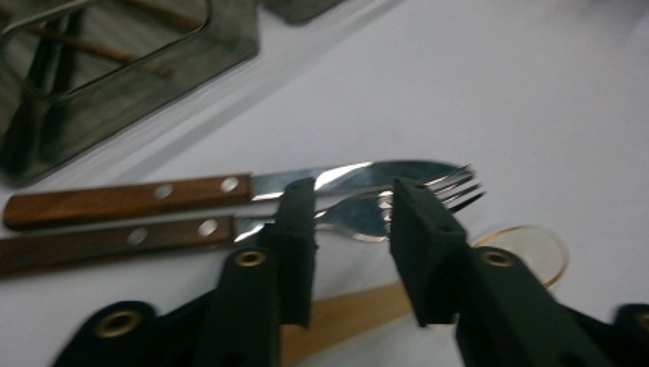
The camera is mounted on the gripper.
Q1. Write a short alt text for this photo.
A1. A black robot gripper hovers over cutlery lying on a white surface.

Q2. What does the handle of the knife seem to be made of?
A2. Brown wood with metal rivets

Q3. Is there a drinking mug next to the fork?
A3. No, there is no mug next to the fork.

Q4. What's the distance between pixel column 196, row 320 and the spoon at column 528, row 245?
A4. approx. 14.6 cm

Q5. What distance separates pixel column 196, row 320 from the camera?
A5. approx. 6.4 cm

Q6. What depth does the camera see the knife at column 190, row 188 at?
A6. approx. 14.5 cm

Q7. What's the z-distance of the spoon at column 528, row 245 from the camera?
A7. approx. 15.0 cm

